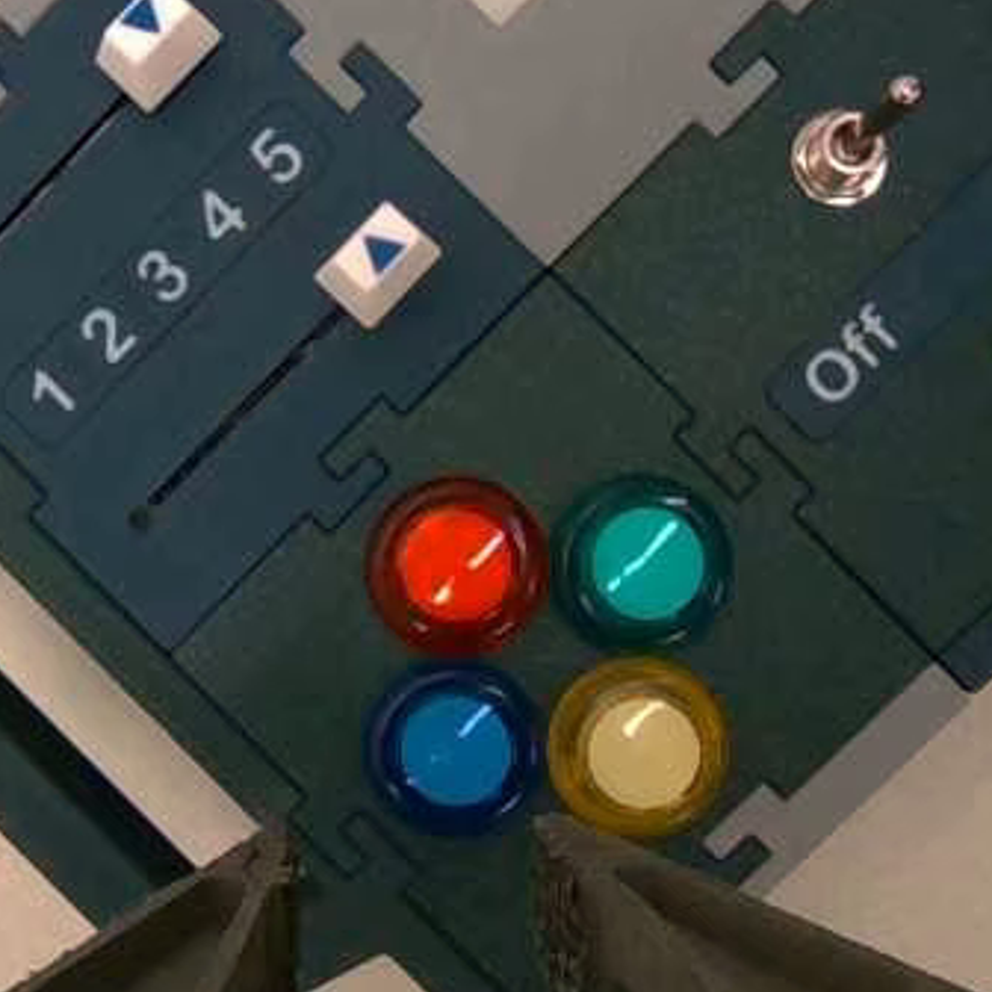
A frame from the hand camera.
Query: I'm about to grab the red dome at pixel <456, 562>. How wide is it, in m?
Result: Maybe 0.032 meters.
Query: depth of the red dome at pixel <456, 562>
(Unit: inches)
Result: I'd say 8.9 inches.
